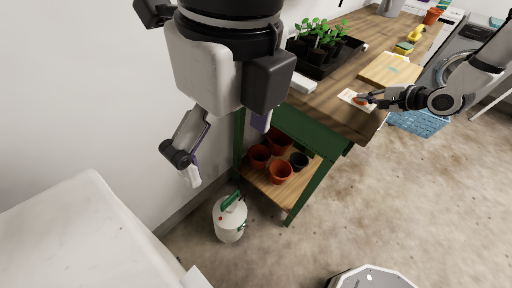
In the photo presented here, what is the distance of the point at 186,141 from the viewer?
0.497 feet

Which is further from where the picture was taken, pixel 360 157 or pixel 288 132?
pixel 360 157

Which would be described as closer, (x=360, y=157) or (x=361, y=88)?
(x=361, y=88)

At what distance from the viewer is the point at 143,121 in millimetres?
605

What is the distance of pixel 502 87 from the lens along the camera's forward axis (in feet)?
7.71

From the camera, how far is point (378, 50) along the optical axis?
0.97 meters

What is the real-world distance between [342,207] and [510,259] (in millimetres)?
1101

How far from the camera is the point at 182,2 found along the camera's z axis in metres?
0.10

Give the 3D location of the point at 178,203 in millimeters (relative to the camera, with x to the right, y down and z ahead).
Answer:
(-424, 325, 1058)

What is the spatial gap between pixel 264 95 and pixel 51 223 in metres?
0.48

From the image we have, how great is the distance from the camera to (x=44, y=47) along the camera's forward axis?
1.175ft

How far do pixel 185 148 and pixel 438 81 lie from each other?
305.3cm

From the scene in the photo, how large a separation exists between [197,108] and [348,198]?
5.021ft

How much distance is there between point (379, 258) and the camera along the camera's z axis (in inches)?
46.47

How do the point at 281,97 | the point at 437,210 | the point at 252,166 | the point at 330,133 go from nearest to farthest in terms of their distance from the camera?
the point at 281,97 < the point at 330,133 < the point at 252,166 < the point at 437,210

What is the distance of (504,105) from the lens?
95.11 inches

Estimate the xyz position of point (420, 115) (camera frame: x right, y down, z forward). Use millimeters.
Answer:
(1570, -272, 1847)

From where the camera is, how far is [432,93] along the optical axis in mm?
453

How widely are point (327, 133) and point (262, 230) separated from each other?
833 mm

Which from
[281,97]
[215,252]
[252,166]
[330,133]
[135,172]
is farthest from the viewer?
[252,166]

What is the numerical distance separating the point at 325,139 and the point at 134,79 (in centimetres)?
59.9

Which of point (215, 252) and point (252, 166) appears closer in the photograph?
point (215, 252)

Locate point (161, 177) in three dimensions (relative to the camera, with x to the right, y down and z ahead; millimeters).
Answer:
(-402, 143, 824)
